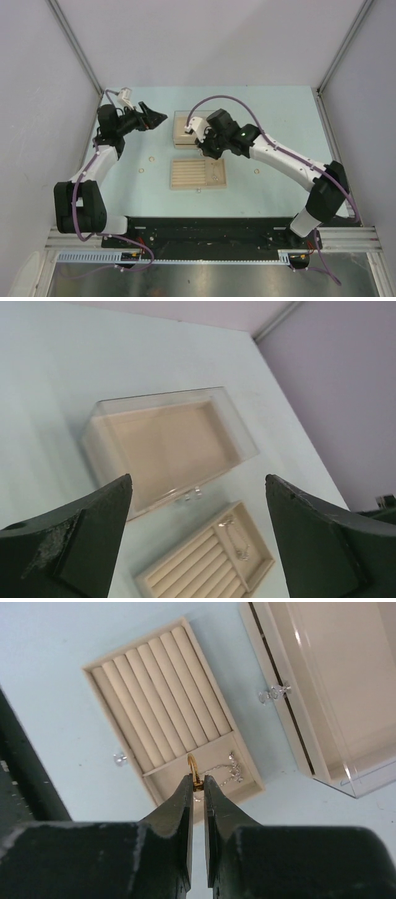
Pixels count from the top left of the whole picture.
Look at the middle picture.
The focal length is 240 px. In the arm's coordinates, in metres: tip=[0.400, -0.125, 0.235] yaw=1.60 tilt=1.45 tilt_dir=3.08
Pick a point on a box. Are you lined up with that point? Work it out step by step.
Box: pixel (167, 440)
Spot straight below the gripper: (99, 539)
Offset right in the image: about 0.064 m
Offset up in the image: about 0.149 m
Image right, in the arm's axes = (cos(yaw), sin(yaw)) = (cos(1.60), sin(1.60)) = (-0.029, 1.000)
Image up, in the arm's axes = (-sin(yaw), cos(yaw)) = (-1.000, -0.029)
Move = offset right * image right + offset up * image up = 0.064 * (-0.029, 1.000) + 0.149 * (-1.000, -0.029) = (-0.151, 0.060) m
New position = tip + move = (0.400, -0.125) + (-0.151, 0.060) = (0.249, -0.065) m
Distance to move = sqrt((-0.151)^2 + 0.060^2) = 0.162 m
Lined up (within 0.02 m)? 0.162 >= 0.02, so no
